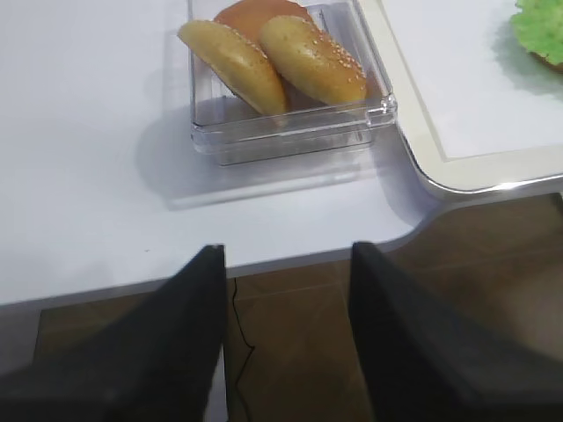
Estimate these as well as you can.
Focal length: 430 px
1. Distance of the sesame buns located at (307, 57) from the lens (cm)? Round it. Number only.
28
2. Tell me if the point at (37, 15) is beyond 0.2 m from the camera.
yes
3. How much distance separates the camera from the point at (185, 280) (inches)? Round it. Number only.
4
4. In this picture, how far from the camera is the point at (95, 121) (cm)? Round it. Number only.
37
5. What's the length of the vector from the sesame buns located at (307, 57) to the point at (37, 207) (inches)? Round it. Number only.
9
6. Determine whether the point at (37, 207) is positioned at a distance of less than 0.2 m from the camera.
no
